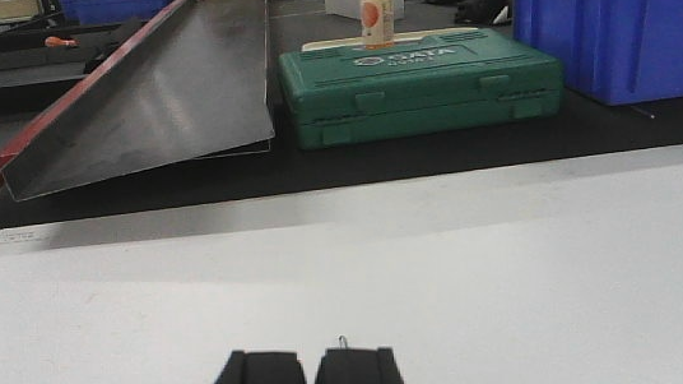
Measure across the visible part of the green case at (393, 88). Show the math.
Physical span ~ 34.2 cm
Edge pixels: (287, 102), (561, 67)
Span in pixels = sqrt((561 - 287)**2 + (102 - 67)**2) = 276 px
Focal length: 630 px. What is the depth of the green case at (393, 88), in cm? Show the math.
Depth = focal length * physical span / span in pixels = 630 * 34.2 / 276 = 78.1 cm
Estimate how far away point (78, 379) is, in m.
0.478
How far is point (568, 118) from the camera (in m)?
0.818
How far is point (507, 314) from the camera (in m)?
0.499
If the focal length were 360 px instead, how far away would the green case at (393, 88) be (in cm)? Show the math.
Depth = focal length * physical span / span in pixels = 360 * 34.2 / 276 = 44.6 cm
